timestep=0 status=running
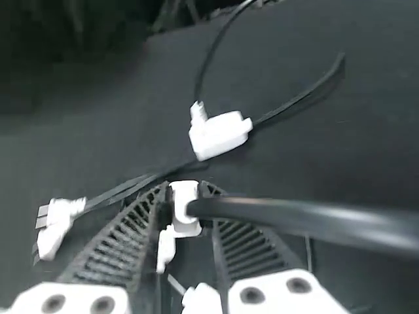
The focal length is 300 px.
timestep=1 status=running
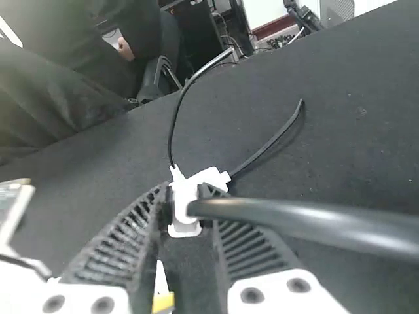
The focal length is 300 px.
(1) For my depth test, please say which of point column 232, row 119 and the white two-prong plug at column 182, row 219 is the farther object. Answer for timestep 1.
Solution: Point column 232, row 119
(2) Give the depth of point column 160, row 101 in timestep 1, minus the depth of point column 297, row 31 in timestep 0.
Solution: 10.5 centimeters
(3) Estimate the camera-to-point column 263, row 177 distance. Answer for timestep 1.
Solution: 29.5 centimeters
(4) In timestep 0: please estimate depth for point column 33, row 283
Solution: 27.4 centimeters
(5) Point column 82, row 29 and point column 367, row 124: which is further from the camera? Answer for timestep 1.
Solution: Point column 82, row 29
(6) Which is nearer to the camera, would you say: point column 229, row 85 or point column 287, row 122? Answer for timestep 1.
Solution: Point column 287, row 122
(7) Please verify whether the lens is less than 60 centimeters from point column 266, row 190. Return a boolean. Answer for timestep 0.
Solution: True
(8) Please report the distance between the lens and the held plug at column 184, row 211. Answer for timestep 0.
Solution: 12.7 centimeters
